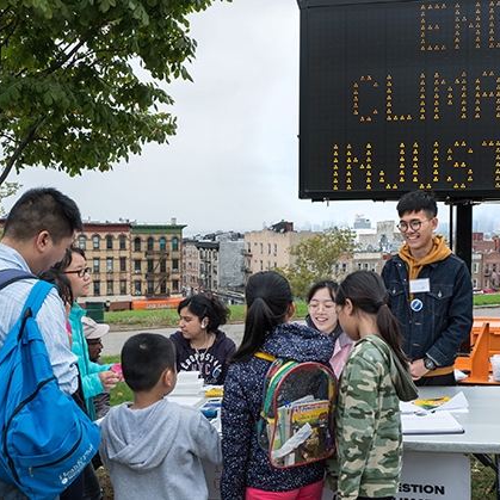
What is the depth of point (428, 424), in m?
2.50
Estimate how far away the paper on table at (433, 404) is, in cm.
278.9
